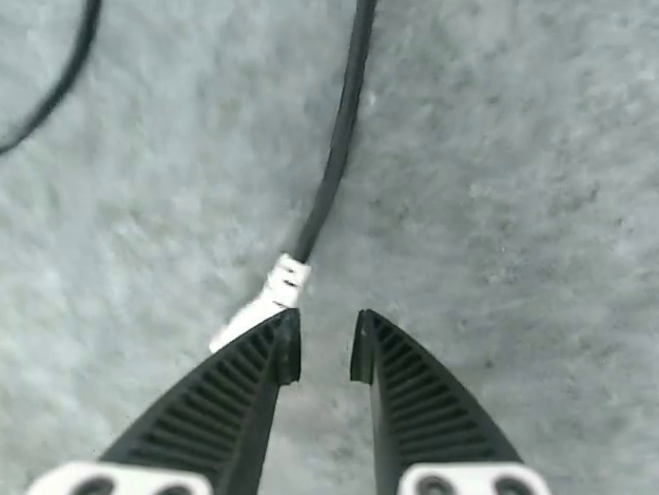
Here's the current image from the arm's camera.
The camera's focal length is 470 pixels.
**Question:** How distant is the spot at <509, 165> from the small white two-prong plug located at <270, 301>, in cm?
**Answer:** 8.4

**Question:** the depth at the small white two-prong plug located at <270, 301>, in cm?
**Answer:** 14.7

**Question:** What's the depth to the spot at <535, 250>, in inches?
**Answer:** 5.7

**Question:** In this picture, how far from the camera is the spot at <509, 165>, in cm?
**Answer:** 14.3

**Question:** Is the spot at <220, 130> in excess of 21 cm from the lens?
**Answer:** no

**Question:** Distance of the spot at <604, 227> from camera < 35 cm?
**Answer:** yes

